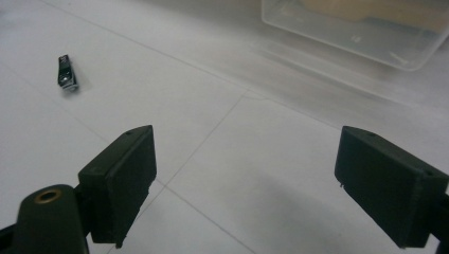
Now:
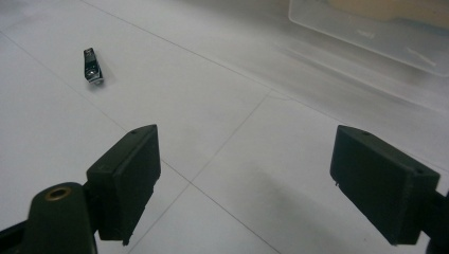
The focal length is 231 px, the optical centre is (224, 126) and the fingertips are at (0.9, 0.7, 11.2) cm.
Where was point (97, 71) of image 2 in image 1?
[71, 77]
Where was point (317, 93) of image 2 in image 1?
[292, 92]
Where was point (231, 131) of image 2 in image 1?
[207, 132]
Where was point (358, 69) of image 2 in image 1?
[332, 67]
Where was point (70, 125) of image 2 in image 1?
[42, 133]
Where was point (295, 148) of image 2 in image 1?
[272, 147]
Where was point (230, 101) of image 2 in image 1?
[206, 102]
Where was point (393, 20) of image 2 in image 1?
[363, 20]
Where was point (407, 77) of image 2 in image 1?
[378, 74]
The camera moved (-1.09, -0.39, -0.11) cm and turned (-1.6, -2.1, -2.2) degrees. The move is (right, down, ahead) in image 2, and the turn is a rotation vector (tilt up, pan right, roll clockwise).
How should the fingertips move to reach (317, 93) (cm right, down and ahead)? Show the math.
In image 1: (292, 92)
Lens distortion: small
Corrected for the turn = (292, 92) rotated by (1.6, 2.1, 2.2) degrees = (303, 88)
Shift in x = 303 - 317 = -14 px
Pixels from centre = 303 - 224 = 79 px
Depth = (focal length * move right - pixels from centre * move ahead) / shift = (231 * (-1.09) - 79 * (-0.11)) / (-14) = (-251.79 - (-8.69)) / (-14) = -243.1 / (-14) = 17.4 cm
Right of the camera = (x - centre x) * depth / focal length = (317 - 224) * 17.4 / 231 = 7.0 cm
Down from the camera = (y - centre y) * depth / focal length = (93 - 126) * 17.4 / 231 = -2.5 cm
From the fingertips = (right, down, depth) - fingertips = (7.0, -2.5, 17.4) - (0.9, 0.7, 11.2) = (6.1, -3.2, 6.2) cm
Would the fingertips close on that exact spot? no
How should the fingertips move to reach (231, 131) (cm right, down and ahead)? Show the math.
In image 1: (207, 132)
Lens distortion: small
Corrected for the turn = (207, 132) rotated by (1.6, 2.1, 2.2) degrees = (215, 125)
Shift in x = 215 - 231 = -16 px
Pixels from centre = 215 - 224 = -9 px
Depth = (focal length * move right - pixels from centre * move ahead) / shift = (231 * (-1.09) - (-9) * (-0.11)) / (-16) = (-251.79 - 0.99) / (-16) = -252.78 / (-16) = 15.8 cm
Right of the camera = (x - centre x) * depth / focal length = (231 - 224) * 15.8 / 231 = 0.5 cm
Down from the camera = (y - centre y) * depth / focal length = (131 - 126) * 15.8 / 231 = 0.3 cm
From the fingertips = (right, down, depth) - fingertips = (0.5, 0.3, 15.8) - (0.9, 0.7, 11.2) = (-0.4, -0.4, 4.6) cm
Would the fingertips close on that exact spot? no
